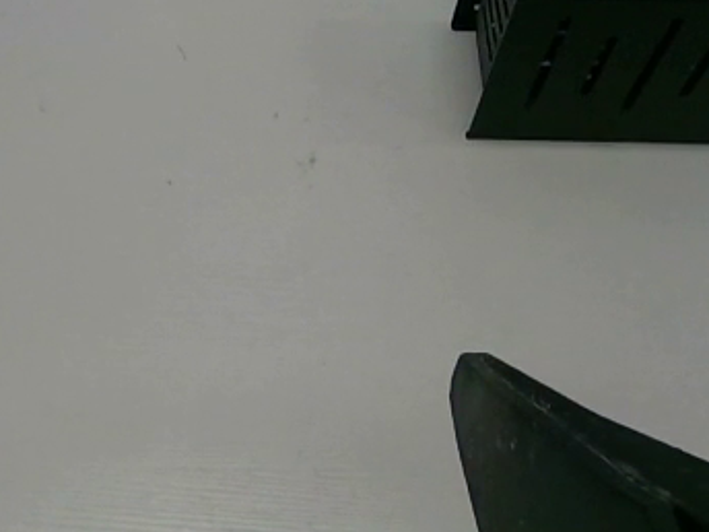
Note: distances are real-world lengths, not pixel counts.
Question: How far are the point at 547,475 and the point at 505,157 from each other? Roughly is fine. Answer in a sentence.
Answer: My estimate is 46cm.

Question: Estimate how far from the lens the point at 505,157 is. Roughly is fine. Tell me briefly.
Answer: Roughly 55cm from the viewpoint.

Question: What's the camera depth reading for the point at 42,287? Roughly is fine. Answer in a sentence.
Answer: I'd estimate 47cm.

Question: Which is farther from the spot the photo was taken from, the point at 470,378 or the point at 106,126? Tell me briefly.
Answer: Looks like the point at 106,126.

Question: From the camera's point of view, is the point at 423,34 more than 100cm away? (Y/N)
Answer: N.

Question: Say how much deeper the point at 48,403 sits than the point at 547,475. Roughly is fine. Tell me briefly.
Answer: Roughly 33cm farther from the camera.

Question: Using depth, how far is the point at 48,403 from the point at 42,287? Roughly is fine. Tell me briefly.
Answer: Best guess: 8cm.

